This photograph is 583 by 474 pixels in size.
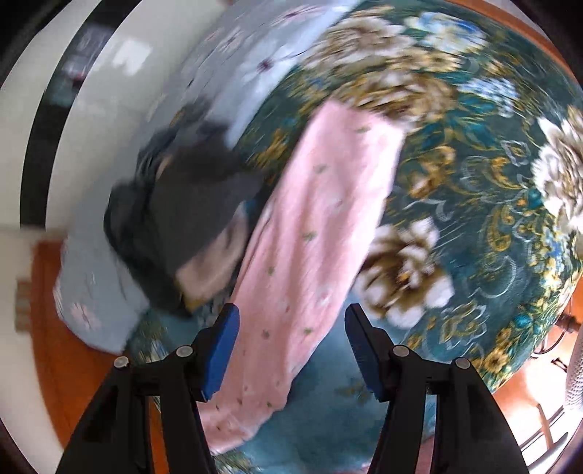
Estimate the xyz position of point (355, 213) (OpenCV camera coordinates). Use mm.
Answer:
(91, -52, 306)

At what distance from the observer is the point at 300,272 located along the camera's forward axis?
1.105 ft

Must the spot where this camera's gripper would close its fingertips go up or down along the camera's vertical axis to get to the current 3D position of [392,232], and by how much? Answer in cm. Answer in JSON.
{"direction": "up", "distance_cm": 6.2}

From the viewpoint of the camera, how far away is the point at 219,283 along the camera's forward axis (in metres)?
0.420

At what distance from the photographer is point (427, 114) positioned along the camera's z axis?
10.77 inches

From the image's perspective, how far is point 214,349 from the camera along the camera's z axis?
8.0cm

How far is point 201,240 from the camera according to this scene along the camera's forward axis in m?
0.366

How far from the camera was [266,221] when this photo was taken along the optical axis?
36.5cm

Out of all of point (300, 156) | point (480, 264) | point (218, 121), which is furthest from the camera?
point (218, 121)

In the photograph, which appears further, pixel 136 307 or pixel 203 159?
pixel 136 307

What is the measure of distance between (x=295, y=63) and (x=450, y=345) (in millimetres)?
645

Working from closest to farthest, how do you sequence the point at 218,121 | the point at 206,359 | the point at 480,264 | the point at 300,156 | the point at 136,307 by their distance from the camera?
1. the point at 206,359
2. the point at 480,264
3. the point at 300,156
4. the point at 218,121
5. the point at 136,307

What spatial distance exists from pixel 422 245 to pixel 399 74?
1.072 ft

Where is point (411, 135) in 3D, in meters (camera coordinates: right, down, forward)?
(0.192, -0.182, 0.286)

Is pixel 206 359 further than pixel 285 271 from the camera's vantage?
No

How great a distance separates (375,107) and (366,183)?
0.525ft

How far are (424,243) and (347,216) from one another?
0.391 feet

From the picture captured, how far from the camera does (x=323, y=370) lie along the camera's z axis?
0.318 meters

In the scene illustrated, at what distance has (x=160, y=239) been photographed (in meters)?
0.354

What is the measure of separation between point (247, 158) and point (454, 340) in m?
0.509

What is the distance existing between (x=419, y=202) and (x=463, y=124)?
168mm

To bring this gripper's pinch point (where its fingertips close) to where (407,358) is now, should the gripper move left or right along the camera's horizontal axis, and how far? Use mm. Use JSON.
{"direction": "right", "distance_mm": 42}

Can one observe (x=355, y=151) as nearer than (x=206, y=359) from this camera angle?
No

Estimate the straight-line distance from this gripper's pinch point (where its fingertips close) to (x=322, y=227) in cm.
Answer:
21.3

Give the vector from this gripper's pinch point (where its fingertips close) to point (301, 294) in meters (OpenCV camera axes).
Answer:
(0.016, 0.030, 0.202)

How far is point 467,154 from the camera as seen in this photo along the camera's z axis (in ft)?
0.773

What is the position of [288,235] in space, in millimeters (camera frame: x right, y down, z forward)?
(-4, -22, 347)
